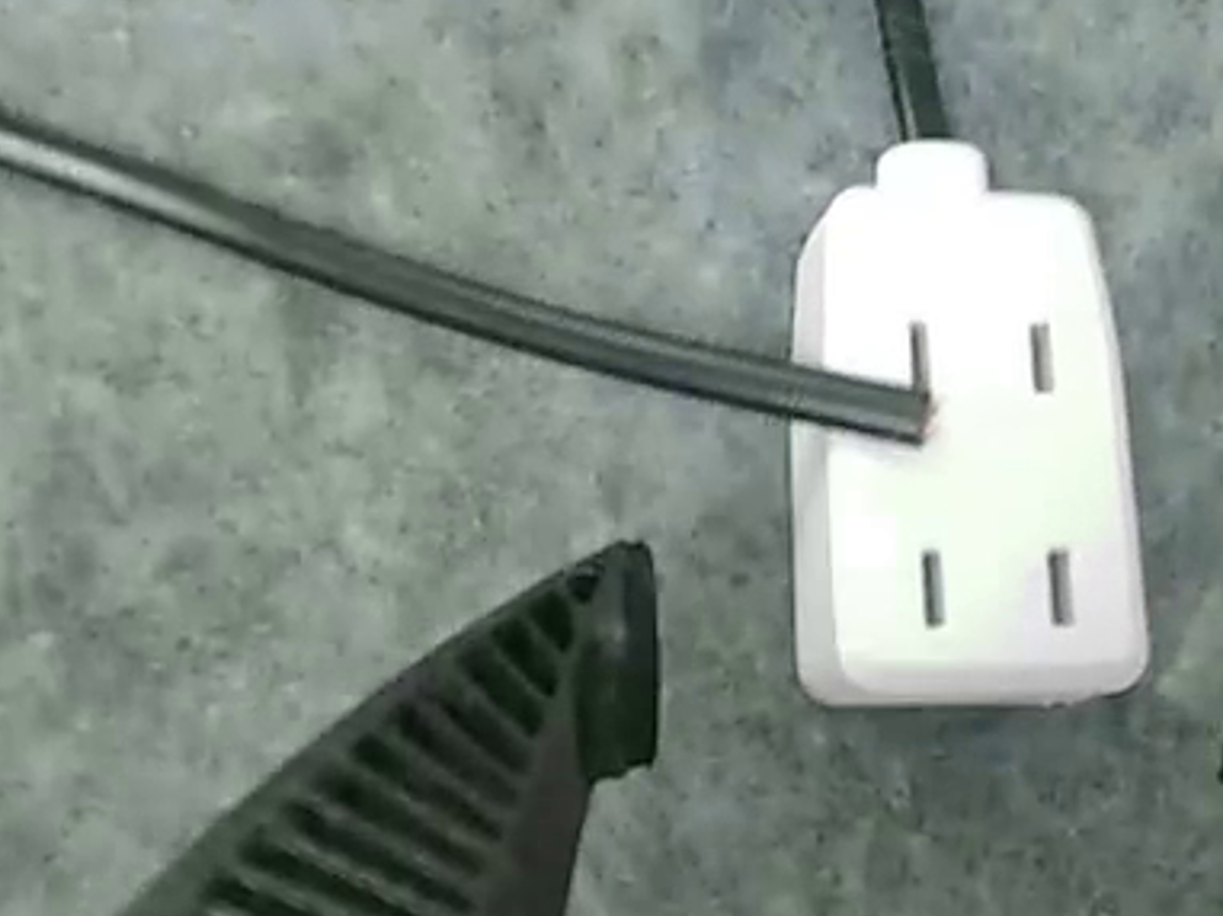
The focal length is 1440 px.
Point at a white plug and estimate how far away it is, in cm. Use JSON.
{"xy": [968, 562], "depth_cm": 13.2}
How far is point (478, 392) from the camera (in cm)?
14.6
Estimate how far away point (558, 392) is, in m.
0.148
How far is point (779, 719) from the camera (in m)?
0.146
